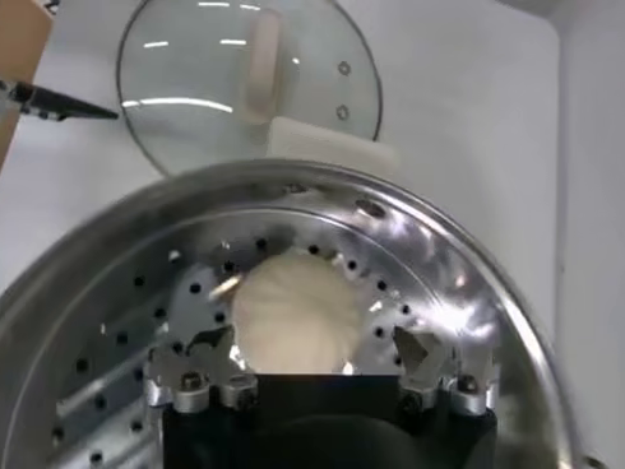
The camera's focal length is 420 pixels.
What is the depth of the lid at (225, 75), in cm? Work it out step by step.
Physical size ≈ 27.7 cm
Endpoints: (120, 94), (369, 51)
Size in the image = √((369 − 120)² + (94 − 51)²) = 253 px
Depth = focal length × physical size ÷ size in the image = 420 × 27.7 ÷ 253 = 46.0 cm
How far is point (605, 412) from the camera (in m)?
0.41
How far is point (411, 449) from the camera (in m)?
0.12
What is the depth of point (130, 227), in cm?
21.2
